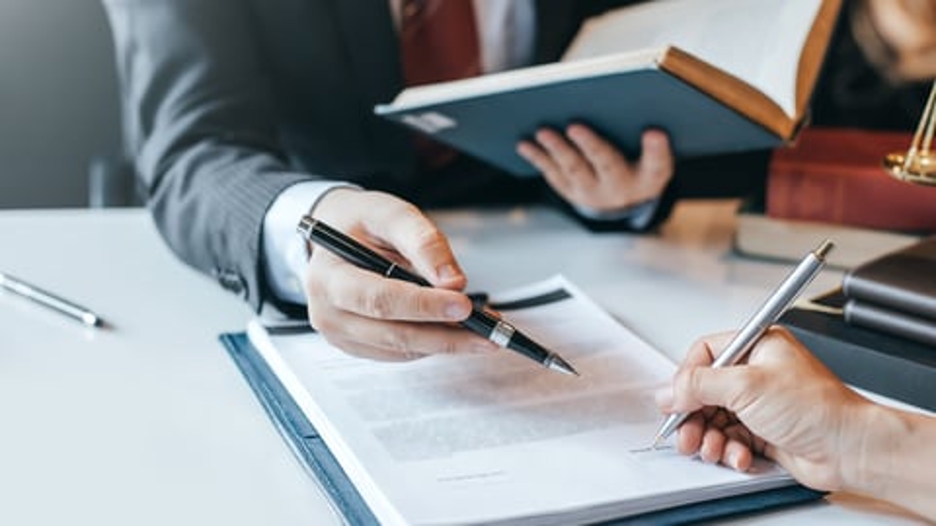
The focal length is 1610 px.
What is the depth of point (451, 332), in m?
0.81
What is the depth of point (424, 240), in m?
0.82
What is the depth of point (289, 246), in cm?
93.2
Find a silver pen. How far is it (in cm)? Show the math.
Location: (759, 322)
Edge pixels: (654, 447), (829, 242)
Size in the image = √((829 - 654)² + (447 - 242)²) = 270 px
Physical size ≈ 12.5 cm
Distance from the camera = focal length × physical size / size in the image = 1610 × 12.5 / 270 = 74.5 cm
